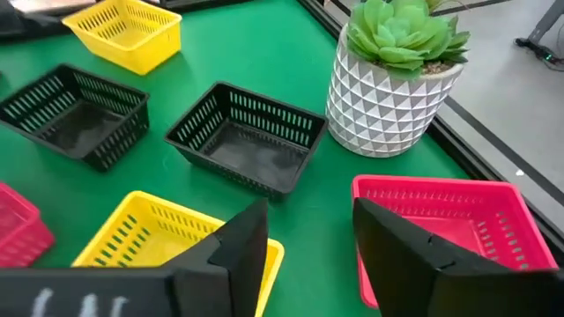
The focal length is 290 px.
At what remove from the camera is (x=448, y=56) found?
0.280m

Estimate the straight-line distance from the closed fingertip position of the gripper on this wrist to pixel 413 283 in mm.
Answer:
49

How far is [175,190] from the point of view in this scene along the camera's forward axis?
32.5 cm

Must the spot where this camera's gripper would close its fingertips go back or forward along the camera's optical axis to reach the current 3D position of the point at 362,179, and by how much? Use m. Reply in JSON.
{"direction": "forward", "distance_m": 0.156}

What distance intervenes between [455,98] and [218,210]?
6.441ft

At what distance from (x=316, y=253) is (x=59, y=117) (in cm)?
38.2

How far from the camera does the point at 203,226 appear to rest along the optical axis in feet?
0.827

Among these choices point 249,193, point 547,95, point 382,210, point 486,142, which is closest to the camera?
point 382,210

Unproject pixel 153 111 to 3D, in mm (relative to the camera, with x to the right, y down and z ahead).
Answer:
(-184, -69, 401)

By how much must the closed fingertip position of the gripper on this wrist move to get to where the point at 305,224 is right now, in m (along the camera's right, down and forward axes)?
(0.012, 0.050, 0.196)

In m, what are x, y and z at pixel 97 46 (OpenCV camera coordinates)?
(-0.289, -0.176, 0.437)

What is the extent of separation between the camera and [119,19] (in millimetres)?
498

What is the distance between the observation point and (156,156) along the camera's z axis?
0.353m

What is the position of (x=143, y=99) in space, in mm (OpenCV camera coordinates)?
(-166, -71, 335)

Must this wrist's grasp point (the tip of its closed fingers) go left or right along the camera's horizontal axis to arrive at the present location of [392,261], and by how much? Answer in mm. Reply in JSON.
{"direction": "right", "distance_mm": 18}

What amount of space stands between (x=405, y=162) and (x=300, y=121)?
5.63 inches

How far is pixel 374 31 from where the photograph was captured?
0.867 ft

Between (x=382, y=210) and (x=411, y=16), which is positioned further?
(x=411, y=16)

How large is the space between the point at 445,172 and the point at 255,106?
25.1 cm

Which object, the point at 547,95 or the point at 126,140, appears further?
the point at 547,95

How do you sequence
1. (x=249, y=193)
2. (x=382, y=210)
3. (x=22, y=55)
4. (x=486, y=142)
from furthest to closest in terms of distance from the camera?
(x=486, y=142), (x=22, y=55), (x=249, y=193), (x=382, y=210)

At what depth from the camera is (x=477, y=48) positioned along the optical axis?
218.6 centimetres

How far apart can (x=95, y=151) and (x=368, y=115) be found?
0.295 metres

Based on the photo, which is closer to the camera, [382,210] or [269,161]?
[382,210]

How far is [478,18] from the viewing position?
8.165 ft

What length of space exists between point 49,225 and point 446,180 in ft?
1.311

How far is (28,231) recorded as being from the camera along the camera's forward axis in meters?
0.245
